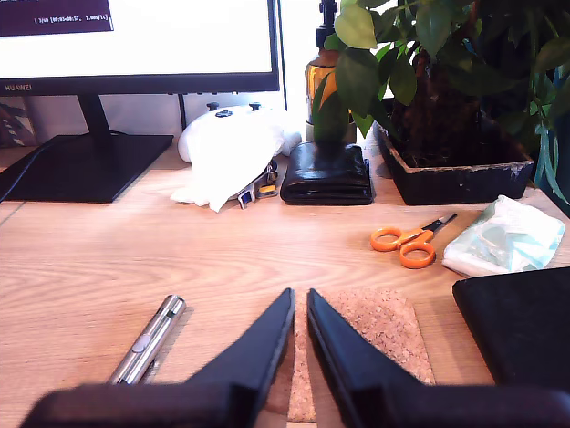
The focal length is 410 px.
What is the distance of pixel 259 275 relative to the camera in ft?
1.109

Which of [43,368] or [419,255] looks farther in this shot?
[419,255]

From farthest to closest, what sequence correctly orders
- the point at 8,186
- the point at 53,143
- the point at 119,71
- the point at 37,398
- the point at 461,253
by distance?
1. the point at 53,143
2. the point at 8,186
3. the point at 119,71
4. the point at 461,253
5. the point at 37,398

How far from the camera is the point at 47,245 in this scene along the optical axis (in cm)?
39.5

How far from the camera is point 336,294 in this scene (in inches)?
12.25

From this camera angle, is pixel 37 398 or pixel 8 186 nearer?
pixel 37 398

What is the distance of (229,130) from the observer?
0.449m

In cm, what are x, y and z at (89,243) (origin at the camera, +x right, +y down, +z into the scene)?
(-18.3, 2.7, 39.4)

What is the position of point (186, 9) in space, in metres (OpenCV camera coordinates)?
(-0.089, -0.185, 0.377)

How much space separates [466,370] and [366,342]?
190 mm

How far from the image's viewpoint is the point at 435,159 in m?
0.466

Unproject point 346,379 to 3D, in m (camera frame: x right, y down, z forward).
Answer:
(0.012, 0.032, 0.079)

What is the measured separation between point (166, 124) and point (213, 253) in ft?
1.024

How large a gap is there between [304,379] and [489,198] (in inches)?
10.76

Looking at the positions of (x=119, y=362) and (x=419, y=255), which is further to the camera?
(x=419, y=255)

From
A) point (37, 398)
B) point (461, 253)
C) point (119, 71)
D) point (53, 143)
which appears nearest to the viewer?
point (37, 398)

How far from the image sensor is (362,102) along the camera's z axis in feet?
1.271

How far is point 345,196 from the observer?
0.417 meters

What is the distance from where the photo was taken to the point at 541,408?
0.053m

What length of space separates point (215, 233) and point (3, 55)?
0.286m

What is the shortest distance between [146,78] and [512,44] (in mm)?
342

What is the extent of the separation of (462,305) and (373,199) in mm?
170

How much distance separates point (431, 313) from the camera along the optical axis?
29.0 cm
